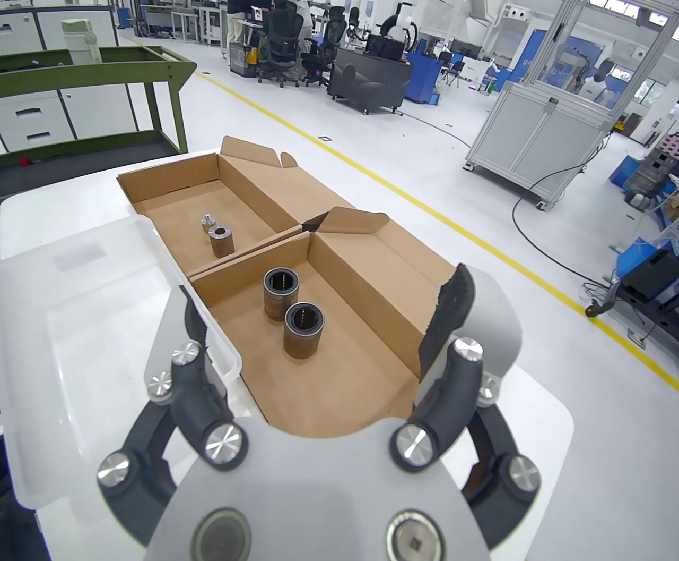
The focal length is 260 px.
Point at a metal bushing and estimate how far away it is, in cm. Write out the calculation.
Pixel: (305, 322)
Opposite edges: (301, 359), (305, 302)
Size in pixels = sqrt((305 - 301)^2 + (359 - 302)^2) = 57 px
Physical size: about 8.4 cm
Depth = focal length * physical size / size in pixels = 260 * 8.4 / 57 = 38.3 cm
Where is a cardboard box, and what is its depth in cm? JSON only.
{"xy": [373, 281], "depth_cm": 40.8}
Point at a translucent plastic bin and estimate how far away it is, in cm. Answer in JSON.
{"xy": [83, 300], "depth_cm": 37.4}
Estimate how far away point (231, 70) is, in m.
3.99
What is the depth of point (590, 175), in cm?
364.9
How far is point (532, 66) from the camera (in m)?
2.06
